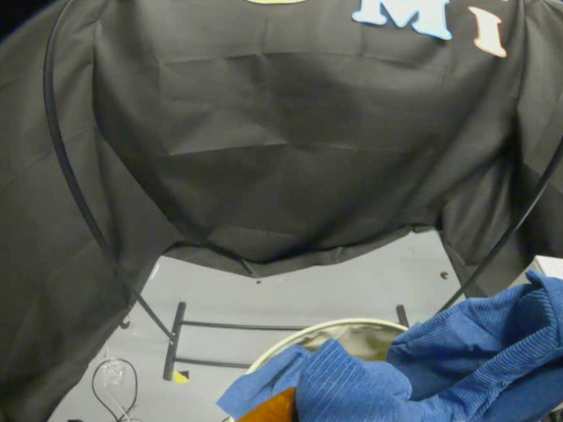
(1) Between the surface at (196, 179) and the grey floor @ (310, 280), what's the distance, in millimetres?
Solution: About 613 millimeters
(2) i need the depth for the grey floor @ (310, 280)
Report lengths in millimetres.
Solution: About 1029 millimeters
(3) What is the distance between the surface at (398, 301) and the surface at (223, 123), measured point to point, in millimetres?
Solution: About 977 millimeters
(4) how far away is the surface at (223, 123) from the camera in this shot
Report lengths in millimetres.
Solution: About 823 millimeters
(5) I need to know which is nearer the camera, the surface at (275, 71) or the surface at (398, 301).
Solution: The surface at (275, 71)
